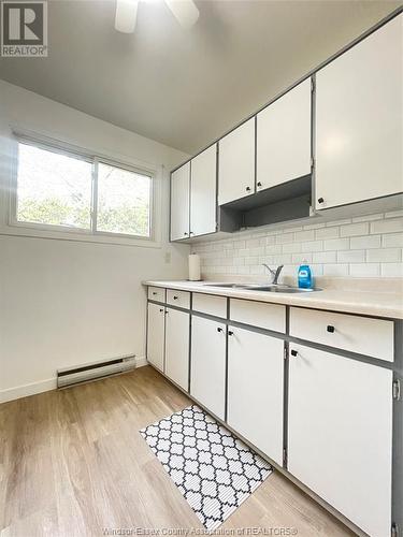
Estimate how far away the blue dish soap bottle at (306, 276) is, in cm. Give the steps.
Opposite edges: (304, 262), (305, 289)
Actual size ≈ 19.6 cm
Size in the image = sqrt((305 - 304)^2 + (289 - 262)^2) = 27 px
Focal length ≈ 220 px
Distance from the camera = focal length * actual size / size in the image = 220 * 19.6 / 27 = 159.7 cm
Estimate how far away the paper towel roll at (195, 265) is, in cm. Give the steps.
Opposite edges: (194, 253), (195, 281)
Actual size ≈ 32.1 cm
Size in the image = sqrt((195 - 194)^2 + (281 - 253)^2) = 28 px
Distance from the camera = focal length * actual size / size in the image = 220 * 32.1 / 28 = 252.2 cm
